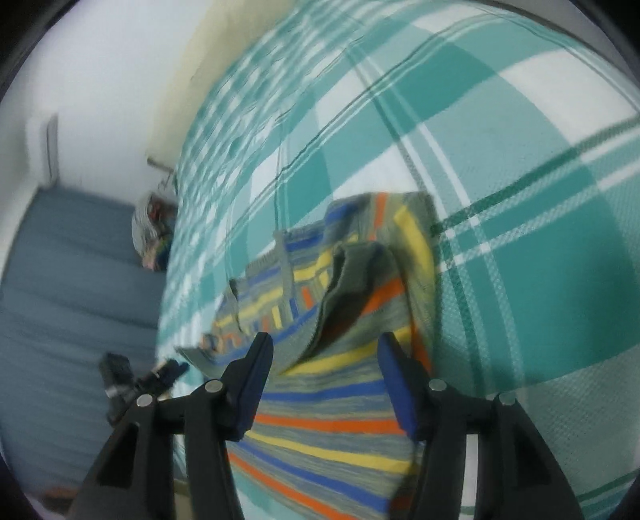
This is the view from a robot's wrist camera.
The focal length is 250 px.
Q: farther from camera: point (169, 170) than point (299, 292)? Write 1 for yes and 0 for no.
A: 1
Q: farther from camera: point (379, 460) than point (512, 138)? Write 1 for yes and 0 for no.
A: 1
Q: farther from camera: point (501, 313) than point (346, 155)? Write 1 for yes and 0 for no.
A: 0
Q: Compute the norm of the vector from point (501, 313) to point (379, 460). No need to be exact. Tell me briefly.
A: Approximately 120 mm.
Q: From where this photo was taken, how far away is point (227, 183)? No need to be exact. Tell me briefly.
A: Roughly 583 mm.
